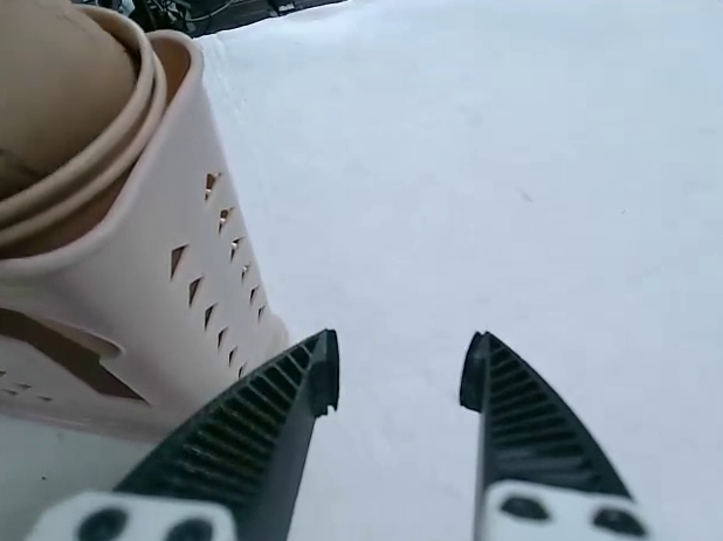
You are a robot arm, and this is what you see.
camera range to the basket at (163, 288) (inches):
5
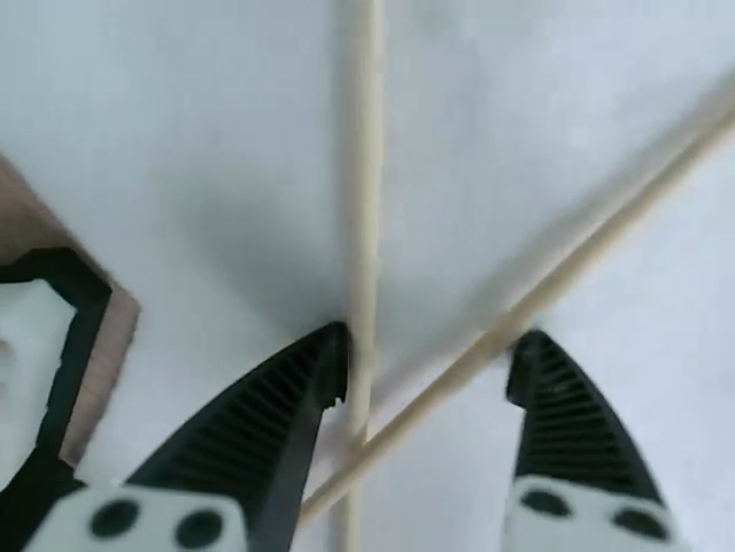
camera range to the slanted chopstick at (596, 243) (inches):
5
